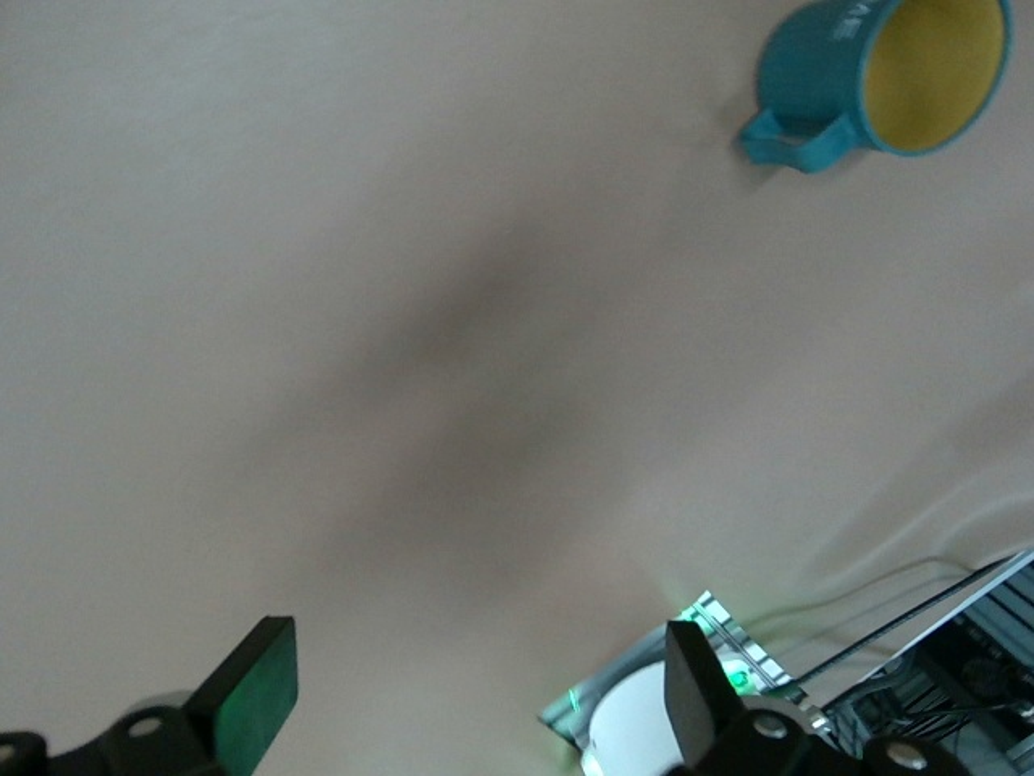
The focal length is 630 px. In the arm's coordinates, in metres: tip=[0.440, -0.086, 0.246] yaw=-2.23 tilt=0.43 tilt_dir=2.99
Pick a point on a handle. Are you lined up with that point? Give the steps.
Handle: at (766, 144)
Going straight down, the gripper lands at: (413, 318)
Error right in the picture ≈ 0.202 m
Error up in the picture ≈ 0.096 m
Picture right, in the arm's axes = (cos(yaw), sin(yaw)) = (cos(-2.23), sin(-2.23)) = (-0.612, -0.790)
Picture up, in the arm's axes = (-sin(yaw), cos(yaw)) = (0.790, -0.612)
Move = error right · picture right + error up · picture up = 0.202 · (-0.612, -0.790) + 0.096 · (0.790, -0.612) = (-0.048, -0.218) m
Target = tip + move = (0.440, -0.086) + (-0.048, -0.218) = (0.392, -0.304) m
Length of the move = √((-0.048)² + (-0.218)²) = 0.223 m
Lined up (within 0.02 m)? 0.223 ≥ 0.02, so no
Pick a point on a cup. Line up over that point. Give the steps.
Cup: at (907, 84)
Going straight down, the gripper lands at: (413, 318)
Error right in the picture ≈ 0.277 m
Error up in the picture ≈ 0.125 m
Picture right, in the arm's axes = (cos(yaw), sin(yaw)) = (cos(-2.23), sin(-2.23)) = (-0.612, -0.790)
Picture up, in the arm's axes = (-sin(yaw), cos(yaw)) = (0.790, -0.612)
Move = error right · picture right + error up · picture up = 0.277 · (-0.612, -0.790) + 0.125 · (0.790, -0.612) = (-0.071, -0.295) m
Target = tip + move = (0.440, -0.086) + (-0.071, -0.295) = (0.369, -0.381) m
Length of the move = √((-0.071)² + (-0.295)²) = 0.303 m
Lined up to begin with (within 0.02 m)? 0.303 ≥ 0.02, so no
